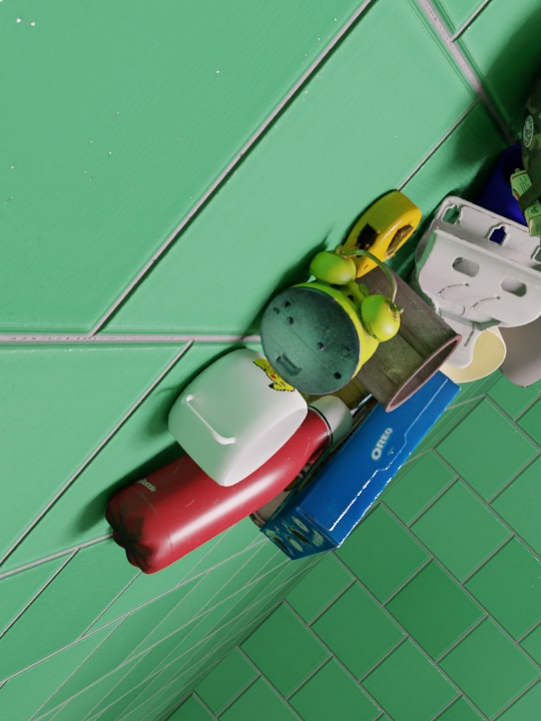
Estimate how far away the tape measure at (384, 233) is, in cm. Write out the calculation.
Opposite edges: (421, 211), (356, 277)
True size parallel to the image plane ~ 7.1 cm
Size in the image = sqrt((421 - 356)**2 + (277 - 211)**2) = 93 px
Focal length ~ 920 px
Distance from the camera = focal length * true size / size in the image = 920 * 7.1 / 93 = 70.2 cm
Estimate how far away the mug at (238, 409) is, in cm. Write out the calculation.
Opposite edges: (187, 455), (273, 369)
True size parallel to the image plane ~ 9.2 cm
Size in the image = sqrt((273 - 187)**2 + (455 - 369)**2) = 122 px
Distance from the camera = focal length * true size / size in the image = 920 * 9.2 / 122 = 69.4 cm
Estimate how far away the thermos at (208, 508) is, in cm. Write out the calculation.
Opposite edges: (118, 544), (347, 407)
True size parallel to the image plane ~ 23.4 cm
Size in the image = sqrt((347 - 118)**2 + (544 - 407)**2) = 267 px
Distance from the camera = focal length * true size / size in the image = 920 * 23.4 / 267 = 80.6 cm
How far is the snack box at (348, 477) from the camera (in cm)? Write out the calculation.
Opposite edges: (438, 372), (286, 555)
True size parallel to the image plane ~ 24.5 cm
Size in the image = sqrt((438 - 286)**2 + (555 - 372)**2) = 238 px
Distance from the camera = focal length * true size / size in the image = 920 * 24.5 / 238 = 94.7 cm
